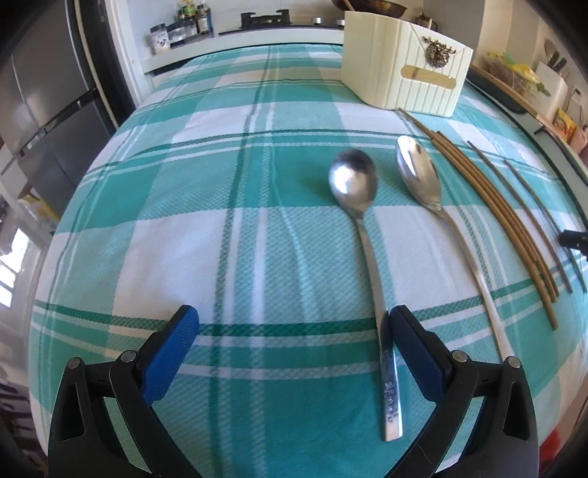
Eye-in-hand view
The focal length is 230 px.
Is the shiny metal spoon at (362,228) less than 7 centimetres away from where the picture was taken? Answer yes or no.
No.
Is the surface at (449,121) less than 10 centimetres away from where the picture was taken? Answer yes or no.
No.
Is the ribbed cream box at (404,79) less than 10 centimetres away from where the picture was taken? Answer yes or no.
No.
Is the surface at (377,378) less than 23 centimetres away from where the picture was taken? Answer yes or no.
Yes.
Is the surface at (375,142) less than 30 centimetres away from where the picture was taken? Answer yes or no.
Yes.
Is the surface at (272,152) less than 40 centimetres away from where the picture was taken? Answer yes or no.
Yes.
